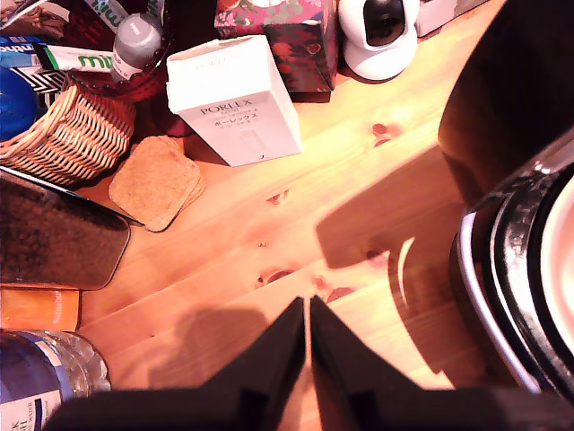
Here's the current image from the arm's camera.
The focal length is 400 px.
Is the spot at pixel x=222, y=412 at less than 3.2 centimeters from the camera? no
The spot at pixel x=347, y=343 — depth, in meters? 0.097 meters
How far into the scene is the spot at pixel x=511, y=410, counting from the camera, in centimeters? 5.2 centimeters
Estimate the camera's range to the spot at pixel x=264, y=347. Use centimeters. 9.6 centimeters
